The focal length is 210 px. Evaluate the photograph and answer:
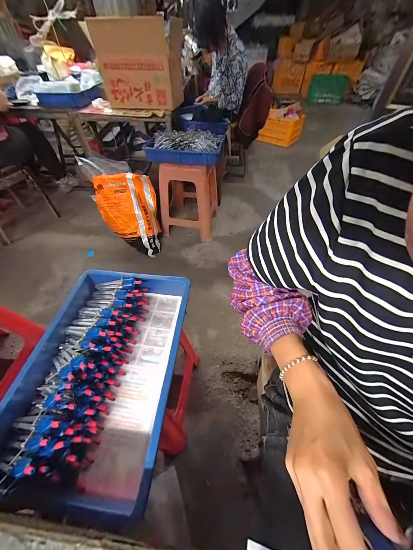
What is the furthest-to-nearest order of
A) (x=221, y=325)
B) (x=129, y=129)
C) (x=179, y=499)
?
(x=129, y=129) > (x=221, y=325) > (x=179, y=499)

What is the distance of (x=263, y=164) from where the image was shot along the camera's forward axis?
2094 millimetres

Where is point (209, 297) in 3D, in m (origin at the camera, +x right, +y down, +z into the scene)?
(0.015, 0.121, 1.149)

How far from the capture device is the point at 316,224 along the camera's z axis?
0.716ft

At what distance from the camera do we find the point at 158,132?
3.845 ft

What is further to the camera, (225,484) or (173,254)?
(173,254)

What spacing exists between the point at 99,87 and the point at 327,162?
5.430 feet

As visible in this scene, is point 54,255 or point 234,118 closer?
point 54,255

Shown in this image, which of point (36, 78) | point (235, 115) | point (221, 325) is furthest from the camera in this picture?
point (235, 115)

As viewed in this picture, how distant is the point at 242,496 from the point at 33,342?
36.27 inches

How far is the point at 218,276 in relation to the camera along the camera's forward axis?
135.7 cm

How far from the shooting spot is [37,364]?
44.8 centimetres

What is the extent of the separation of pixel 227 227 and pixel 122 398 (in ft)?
4.182

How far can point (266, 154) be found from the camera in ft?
6.939

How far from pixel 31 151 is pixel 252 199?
1.791 meters

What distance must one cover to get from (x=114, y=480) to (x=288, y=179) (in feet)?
8.318

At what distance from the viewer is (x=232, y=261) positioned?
37.2 cm

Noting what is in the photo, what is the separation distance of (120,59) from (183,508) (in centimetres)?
190.5

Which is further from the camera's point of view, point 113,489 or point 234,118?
point 234,118

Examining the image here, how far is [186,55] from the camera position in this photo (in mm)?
1710

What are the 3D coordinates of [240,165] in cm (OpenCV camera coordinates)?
(33.1, -106.1, 206.6)

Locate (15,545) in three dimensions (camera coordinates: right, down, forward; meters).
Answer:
(-0.198, 0.281, 0.222)

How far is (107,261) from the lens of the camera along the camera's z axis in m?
1.399
